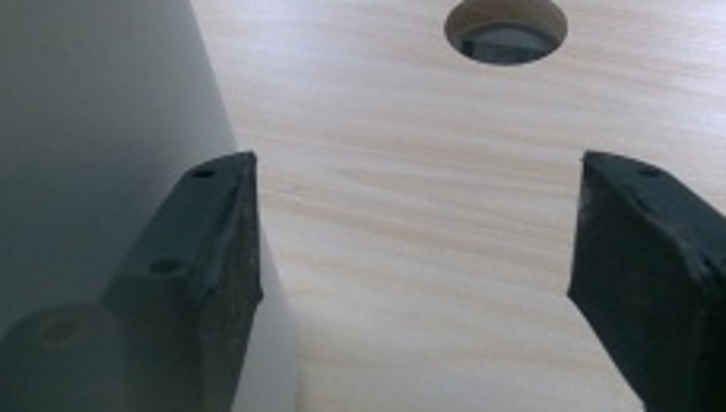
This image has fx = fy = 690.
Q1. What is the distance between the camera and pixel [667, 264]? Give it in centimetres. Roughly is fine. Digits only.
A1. 8

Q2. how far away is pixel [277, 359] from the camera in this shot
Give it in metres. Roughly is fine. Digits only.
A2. 0.18

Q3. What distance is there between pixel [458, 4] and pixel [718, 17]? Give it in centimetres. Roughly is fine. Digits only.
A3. 10

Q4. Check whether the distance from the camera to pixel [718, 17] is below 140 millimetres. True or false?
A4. False

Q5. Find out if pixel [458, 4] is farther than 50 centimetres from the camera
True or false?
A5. False

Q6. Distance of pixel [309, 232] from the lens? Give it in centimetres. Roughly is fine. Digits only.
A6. 23

